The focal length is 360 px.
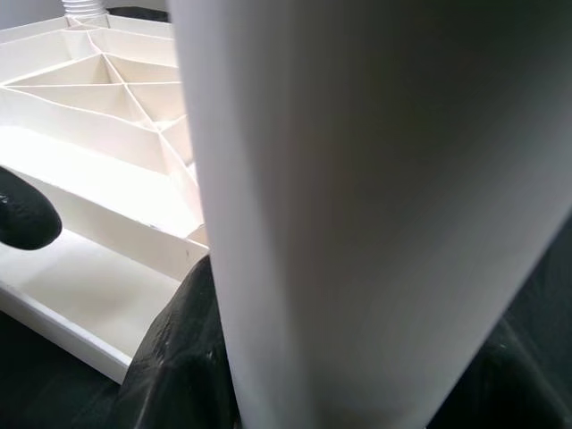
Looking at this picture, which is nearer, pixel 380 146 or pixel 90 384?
pixel 380 146

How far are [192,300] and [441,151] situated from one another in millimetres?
48

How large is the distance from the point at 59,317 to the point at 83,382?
2.7cm

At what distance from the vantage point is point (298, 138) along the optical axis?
0.160 feet

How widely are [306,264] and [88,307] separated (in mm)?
144

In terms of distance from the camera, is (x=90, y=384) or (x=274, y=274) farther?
(x=90, y=384)

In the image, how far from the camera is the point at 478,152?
0.046m

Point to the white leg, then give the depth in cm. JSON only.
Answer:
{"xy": [357, 205], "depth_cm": 5.0}

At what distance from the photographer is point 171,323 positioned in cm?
6.2

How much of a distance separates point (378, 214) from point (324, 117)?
0.015 m

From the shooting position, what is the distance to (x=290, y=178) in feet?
0.168

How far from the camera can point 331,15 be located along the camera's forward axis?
41mm

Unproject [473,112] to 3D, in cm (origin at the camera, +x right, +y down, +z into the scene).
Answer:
(2.2, -1.2, 4.3)

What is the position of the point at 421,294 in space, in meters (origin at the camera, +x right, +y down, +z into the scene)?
(0.021, 0.013, 0.056)

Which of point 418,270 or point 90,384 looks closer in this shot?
point 418,270

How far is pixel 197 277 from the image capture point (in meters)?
0.070

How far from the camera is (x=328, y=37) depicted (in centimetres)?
4.2

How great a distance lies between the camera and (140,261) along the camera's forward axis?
18.0cm
